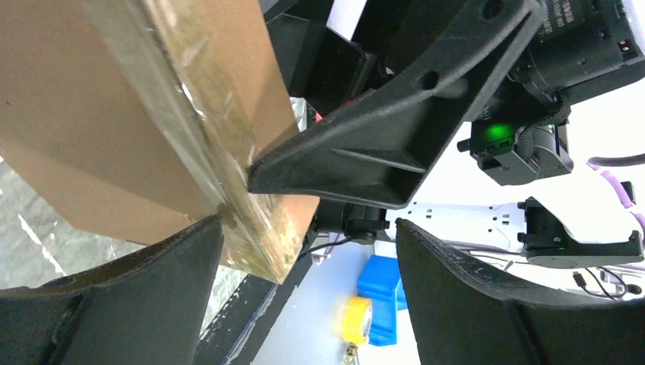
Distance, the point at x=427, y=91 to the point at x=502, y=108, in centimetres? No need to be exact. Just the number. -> 15
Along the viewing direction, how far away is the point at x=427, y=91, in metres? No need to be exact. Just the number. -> 0.13
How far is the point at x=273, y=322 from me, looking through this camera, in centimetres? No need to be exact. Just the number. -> 51
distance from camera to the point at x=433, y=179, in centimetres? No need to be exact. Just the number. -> 82
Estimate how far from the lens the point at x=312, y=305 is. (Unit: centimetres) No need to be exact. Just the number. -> 64
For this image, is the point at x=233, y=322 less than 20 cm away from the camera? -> no
